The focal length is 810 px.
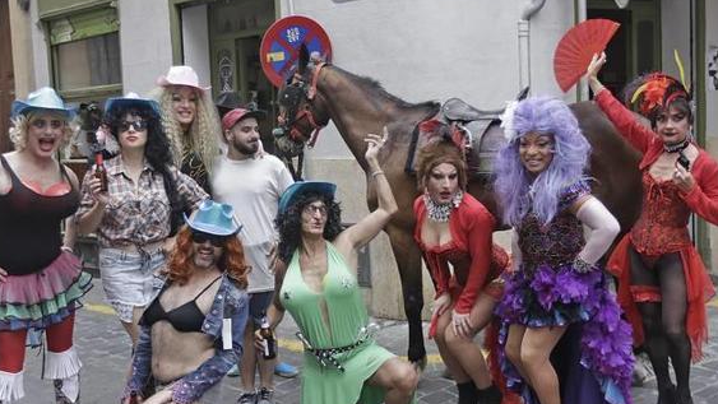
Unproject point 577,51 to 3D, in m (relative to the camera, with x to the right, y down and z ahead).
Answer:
(1.32, -0.91, 4.89)

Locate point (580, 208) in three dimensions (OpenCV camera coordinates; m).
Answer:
(1.03, 0.03, 3.76)

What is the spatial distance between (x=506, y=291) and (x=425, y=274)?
268cm

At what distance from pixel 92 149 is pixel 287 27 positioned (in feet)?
9.44

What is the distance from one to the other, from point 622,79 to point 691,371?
3.61m

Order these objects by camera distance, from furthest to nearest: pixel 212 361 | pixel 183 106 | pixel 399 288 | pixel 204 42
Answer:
pixel 204 42 > pixel 399 288 > pixel 183 106 > pixel 212 361

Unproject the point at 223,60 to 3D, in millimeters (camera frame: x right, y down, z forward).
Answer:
(-1518, -1589, 8987)

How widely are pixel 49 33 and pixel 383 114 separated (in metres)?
7.13

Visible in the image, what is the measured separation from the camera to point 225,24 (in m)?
8.85

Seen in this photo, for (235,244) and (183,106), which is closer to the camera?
(235,244)

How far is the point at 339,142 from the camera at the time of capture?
741 cm

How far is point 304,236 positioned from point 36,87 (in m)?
8.40

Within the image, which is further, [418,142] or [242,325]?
[418,142]

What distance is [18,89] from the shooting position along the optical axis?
11.5m

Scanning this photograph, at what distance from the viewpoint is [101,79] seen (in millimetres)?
10235

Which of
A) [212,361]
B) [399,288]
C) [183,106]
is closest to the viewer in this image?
[212,361]

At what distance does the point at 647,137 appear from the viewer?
4427 mm

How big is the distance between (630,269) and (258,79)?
531 centimetres

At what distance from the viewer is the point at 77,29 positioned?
10.3 m

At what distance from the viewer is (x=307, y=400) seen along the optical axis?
4.25 metres

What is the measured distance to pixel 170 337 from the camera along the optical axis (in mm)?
3922

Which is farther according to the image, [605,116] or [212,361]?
[605,116]

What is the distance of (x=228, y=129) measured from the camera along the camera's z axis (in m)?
4.82
